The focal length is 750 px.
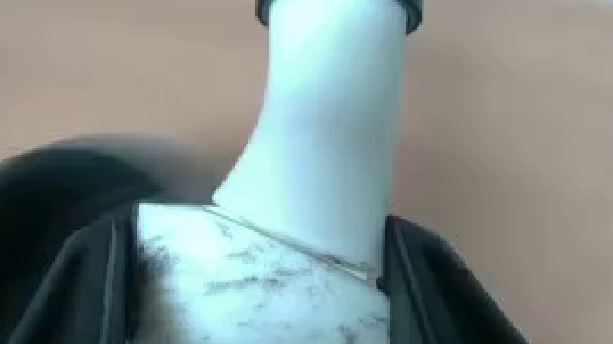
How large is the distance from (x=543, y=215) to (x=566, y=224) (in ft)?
0.054

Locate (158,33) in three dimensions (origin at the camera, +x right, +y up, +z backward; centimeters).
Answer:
(-14.9, 13.7, -74.8)

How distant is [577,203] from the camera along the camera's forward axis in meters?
0.574

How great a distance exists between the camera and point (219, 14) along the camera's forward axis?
2.493 feet

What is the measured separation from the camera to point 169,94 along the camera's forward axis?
2.257ft

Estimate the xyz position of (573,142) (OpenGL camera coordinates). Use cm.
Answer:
(20.0, 2.0, -61.1)

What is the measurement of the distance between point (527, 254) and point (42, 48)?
1.651 feet

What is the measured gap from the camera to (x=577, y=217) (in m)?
0.564

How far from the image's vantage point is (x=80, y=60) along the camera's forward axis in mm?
732

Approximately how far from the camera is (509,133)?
0.620m

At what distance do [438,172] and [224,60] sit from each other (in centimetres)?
23.6

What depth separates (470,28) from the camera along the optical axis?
69.2cm

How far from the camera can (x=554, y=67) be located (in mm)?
667

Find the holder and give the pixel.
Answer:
(21, 274)

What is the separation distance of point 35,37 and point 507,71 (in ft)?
1.510
